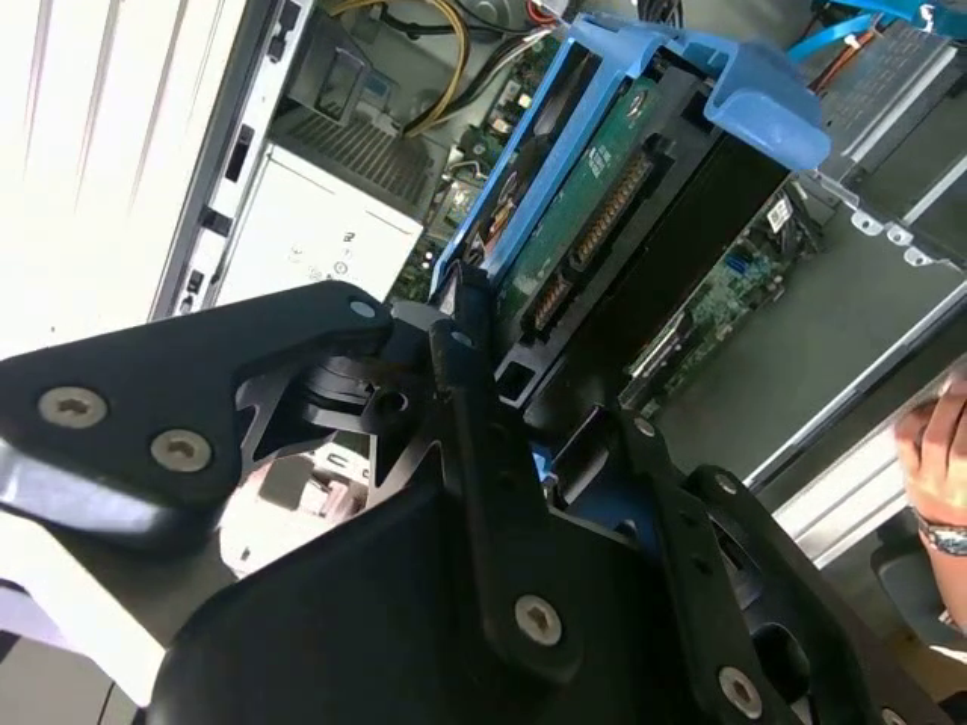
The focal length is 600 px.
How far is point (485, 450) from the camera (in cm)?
8.5
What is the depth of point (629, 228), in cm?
11.8
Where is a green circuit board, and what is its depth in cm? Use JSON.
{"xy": [585, 207], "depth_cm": 12.6}
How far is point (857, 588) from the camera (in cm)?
186.7
